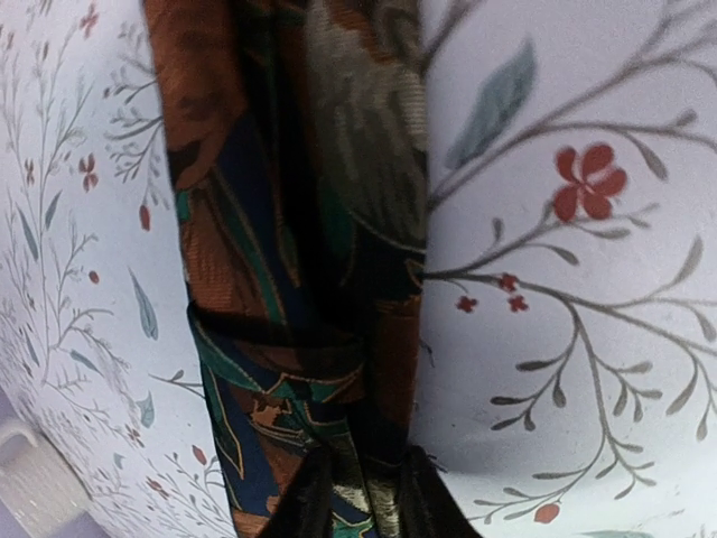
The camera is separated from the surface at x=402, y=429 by 84 mm.
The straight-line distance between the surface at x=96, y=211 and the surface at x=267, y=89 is 90 mm.
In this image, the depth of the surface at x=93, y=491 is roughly 269 mm.
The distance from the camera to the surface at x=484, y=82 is 61 mm.
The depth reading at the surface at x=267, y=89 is 65 mm.
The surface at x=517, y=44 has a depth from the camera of 56 mm.
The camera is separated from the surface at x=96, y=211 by 112 mm.
